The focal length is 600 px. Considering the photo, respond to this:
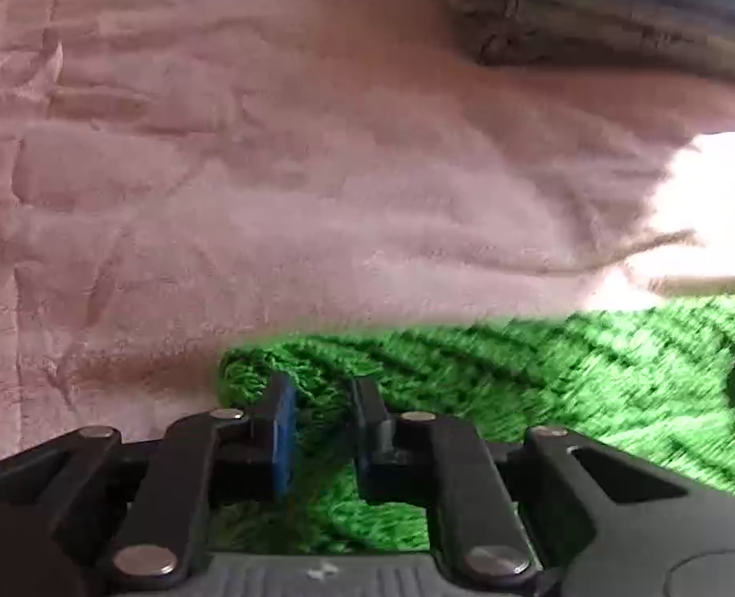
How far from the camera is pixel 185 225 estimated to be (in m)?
0.25

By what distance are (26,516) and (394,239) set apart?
212mm

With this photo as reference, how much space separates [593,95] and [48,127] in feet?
1.12

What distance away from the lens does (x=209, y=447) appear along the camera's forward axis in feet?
0.29

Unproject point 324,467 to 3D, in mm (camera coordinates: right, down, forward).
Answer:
(-10, 40, 138)

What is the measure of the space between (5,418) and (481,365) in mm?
159

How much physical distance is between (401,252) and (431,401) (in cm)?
10.5

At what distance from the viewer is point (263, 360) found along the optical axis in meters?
0.16

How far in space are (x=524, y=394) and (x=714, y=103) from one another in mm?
342

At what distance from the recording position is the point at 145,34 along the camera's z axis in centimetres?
33.8

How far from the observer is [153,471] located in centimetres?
8.0

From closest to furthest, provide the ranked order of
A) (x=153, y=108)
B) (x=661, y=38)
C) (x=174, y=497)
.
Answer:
(x=174, y=497), (x=153, y=108), (x=661, y=38)

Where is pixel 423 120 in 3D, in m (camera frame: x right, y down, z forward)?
(0.033, -0.101, 0.331)

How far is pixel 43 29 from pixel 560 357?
0.37m

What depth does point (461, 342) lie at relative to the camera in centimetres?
17.4

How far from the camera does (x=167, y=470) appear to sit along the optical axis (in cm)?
8.1

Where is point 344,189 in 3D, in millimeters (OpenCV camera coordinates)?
(-11, -52, 280)

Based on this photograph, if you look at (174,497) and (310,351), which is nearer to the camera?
(174,497)

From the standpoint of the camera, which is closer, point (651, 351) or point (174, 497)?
point (174, 497)

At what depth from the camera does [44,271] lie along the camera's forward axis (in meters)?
0.22

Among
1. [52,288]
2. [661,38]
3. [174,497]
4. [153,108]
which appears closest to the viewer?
[174,497]

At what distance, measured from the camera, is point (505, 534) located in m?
0.07

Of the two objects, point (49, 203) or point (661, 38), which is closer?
point (49, 203)
